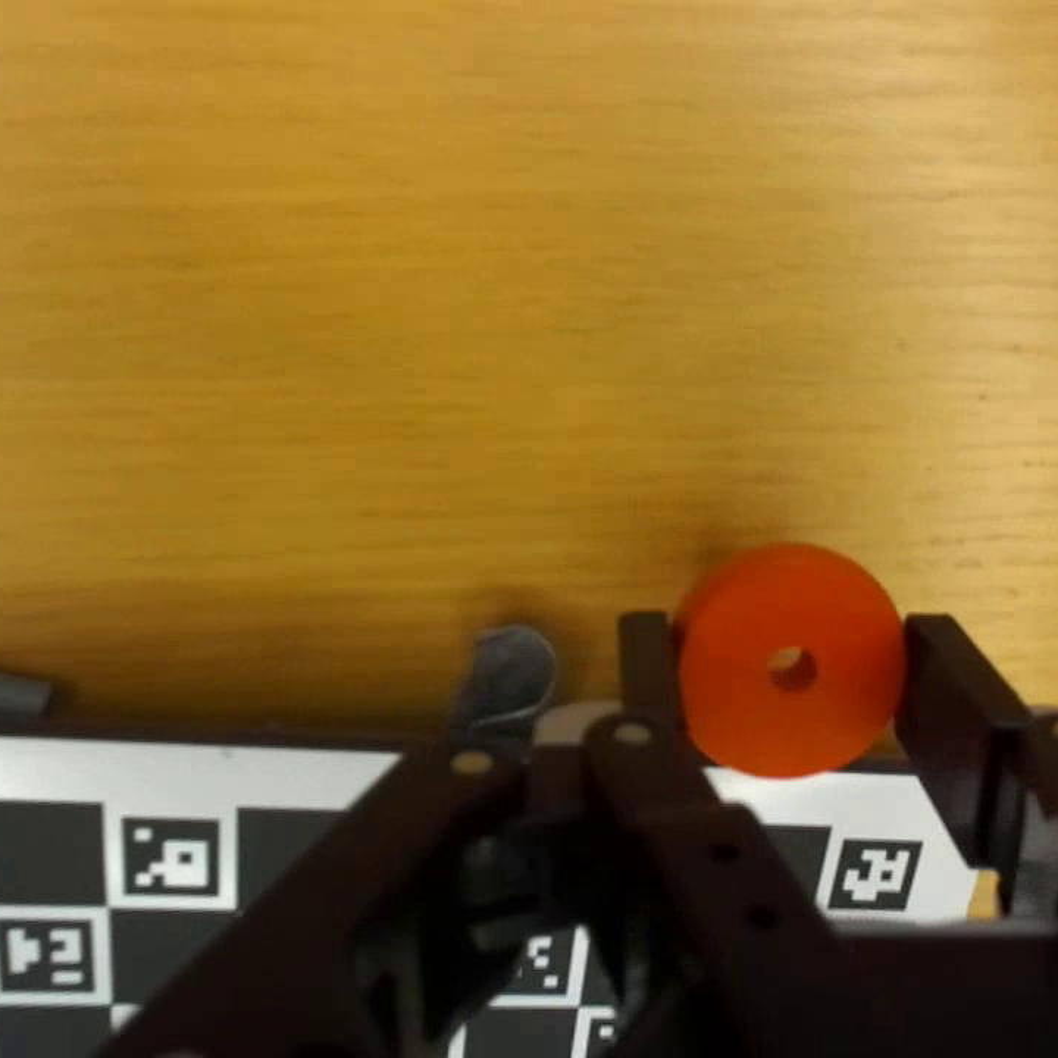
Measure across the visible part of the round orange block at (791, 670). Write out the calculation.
Actual size: about 3.6 cm
Opposite edges: (784, 543), (798, 777)
Apparent size = sqrt((798 - 784)^2 + (777 - 543)^2) = 234 px
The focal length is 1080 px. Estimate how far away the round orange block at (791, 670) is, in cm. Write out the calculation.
Depth = focal length * actual size / apparent size = 1080 * 3.6 / 234 = 16.6 cm
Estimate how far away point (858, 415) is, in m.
0.19
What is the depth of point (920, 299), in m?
0.18
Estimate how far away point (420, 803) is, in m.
0.11
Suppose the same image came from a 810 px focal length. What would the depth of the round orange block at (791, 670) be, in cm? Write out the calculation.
Depth = focal length * actual size / apparent size = 810 * 3.6 / 234 = 12.5 cm
